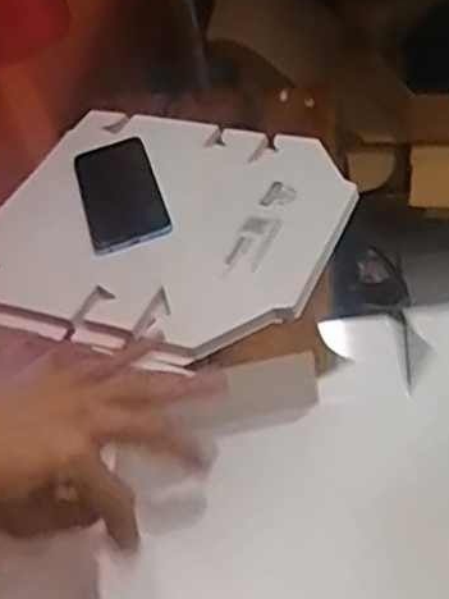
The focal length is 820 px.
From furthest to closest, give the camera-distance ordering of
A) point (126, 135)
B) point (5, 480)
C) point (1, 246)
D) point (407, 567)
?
point (126, 135) → point (1, 246) → point (407, 567) → point (5, 480)

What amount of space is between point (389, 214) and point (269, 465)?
2.628ft

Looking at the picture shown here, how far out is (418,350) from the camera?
1.806 feet

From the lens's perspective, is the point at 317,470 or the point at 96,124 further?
the point at 96,124

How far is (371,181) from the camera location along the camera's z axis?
45.22 inches

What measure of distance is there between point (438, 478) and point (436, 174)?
658 mm

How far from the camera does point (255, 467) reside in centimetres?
53.4

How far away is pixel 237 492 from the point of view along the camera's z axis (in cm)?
53.1

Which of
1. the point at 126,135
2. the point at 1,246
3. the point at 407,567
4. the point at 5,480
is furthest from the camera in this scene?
the point at 126,135

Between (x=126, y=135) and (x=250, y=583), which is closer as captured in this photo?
(x=250, y=583)

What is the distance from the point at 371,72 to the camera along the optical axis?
1.235m

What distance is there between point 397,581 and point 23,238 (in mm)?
482

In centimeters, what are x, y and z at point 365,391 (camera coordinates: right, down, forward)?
(9.3, 5.9, 54.1)

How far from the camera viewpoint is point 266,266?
71.8 centimetres

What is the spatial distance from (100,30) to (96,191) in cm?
44.5

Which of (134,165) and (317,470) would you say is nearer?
(317,470)

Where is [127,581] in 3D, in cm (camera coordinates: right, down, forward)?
(-5.4, 16.0, 50.9)

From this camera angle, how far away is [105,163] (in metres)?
0.854

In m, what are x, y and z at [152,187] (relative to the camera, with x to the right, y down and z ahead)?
(-0.071, -0.114, 0.824)

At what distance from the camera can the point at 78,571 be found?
56.1cm

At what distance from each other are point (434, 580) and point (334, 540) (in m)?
0.064

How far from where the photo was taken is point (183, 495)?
1.735 feet

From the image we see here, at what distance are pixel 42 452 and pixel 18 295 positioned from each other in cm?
36.7
